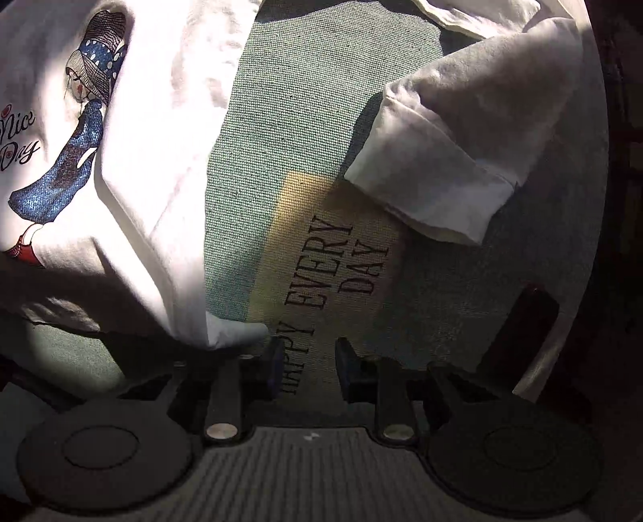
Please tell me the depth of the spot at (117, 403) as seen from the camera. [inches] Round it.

2

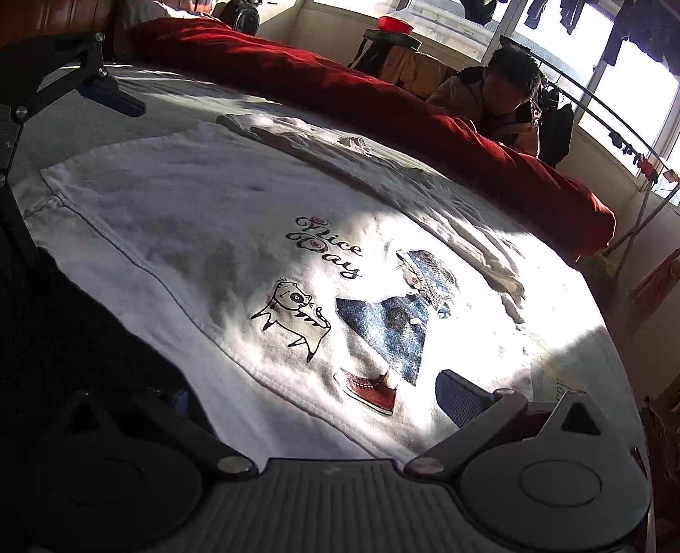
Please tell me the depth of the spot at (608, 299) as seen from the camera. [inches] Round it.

63

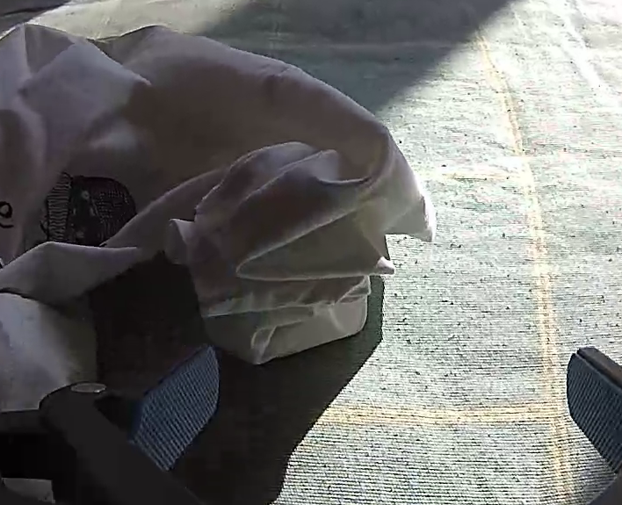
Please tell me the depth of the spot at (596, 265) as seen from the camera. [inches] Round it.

12

